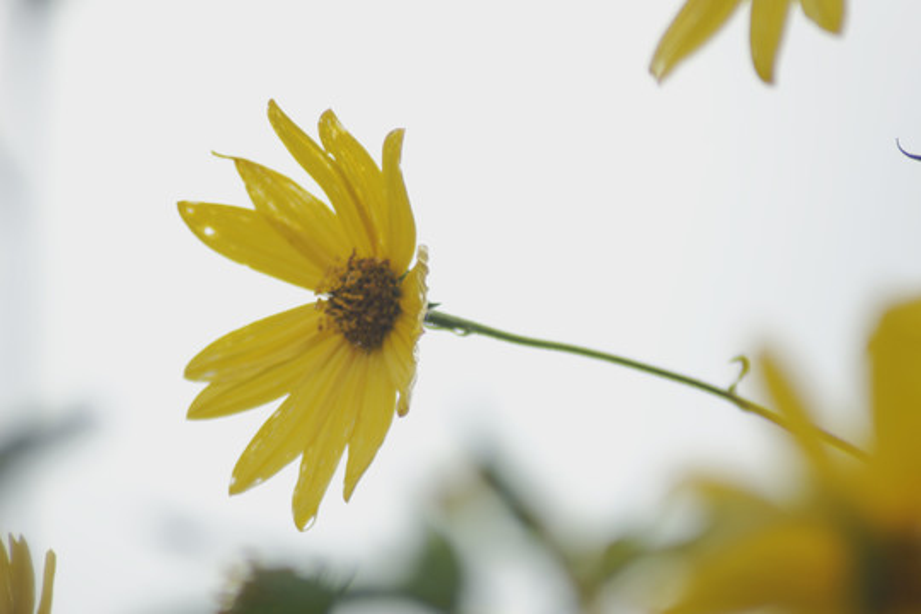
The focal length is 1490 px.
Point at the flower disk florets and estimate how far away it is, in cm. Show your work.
Location: (362, 301)
Opposite edges: (359, 258), (365, 350)
Size in the image = √((365 − 359)² + (350 − 258)²) = 92 px
Physical size ≈ 1.7 cm
Depth = focal length × physical size ÷ size in the image = 1490 × 1.7 ÷ 92 = 27.5 cm
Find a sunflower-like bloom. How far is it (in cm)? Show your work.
Location: (326, 333)
Opposite edges: (299, 527), (333, 115)
Size in the image = √((333 − 299)² + (527 − 115)²) = 413 px
Physical size ≈ 7.2 cm
Depth = focal length × physical size ÷ size in the image = 1490 × 7.2 ÷ 413 = 26.0 cm
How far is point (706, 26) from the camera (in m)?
0.187
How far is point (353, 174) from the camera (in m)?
0.251
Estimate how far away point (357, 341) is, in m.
0.270
